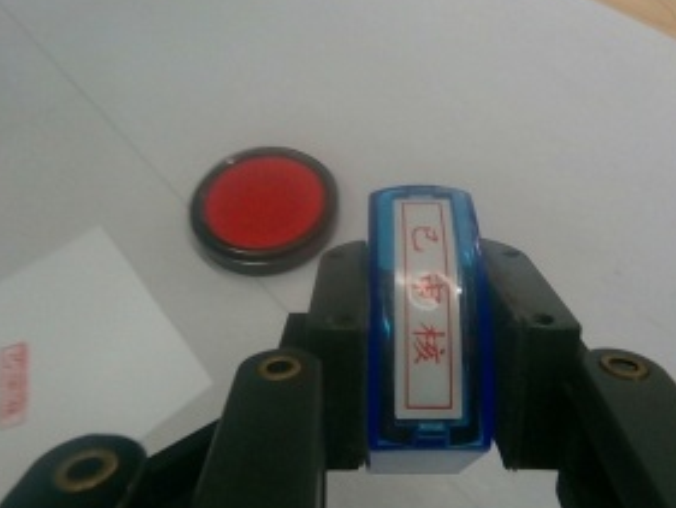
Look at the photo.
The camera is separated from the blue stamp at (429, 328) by 3.4 inches.
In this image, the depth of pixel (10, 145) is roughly 11.6 inches.
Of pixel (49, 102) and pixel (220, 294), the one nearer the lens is pixel (220, 294).
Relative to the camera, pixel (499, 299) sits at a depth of 3.2 inches.
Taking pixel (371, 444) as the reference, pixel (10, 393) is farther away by 5.2 inches.
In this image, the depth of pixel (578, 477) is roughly 2.7 inches.
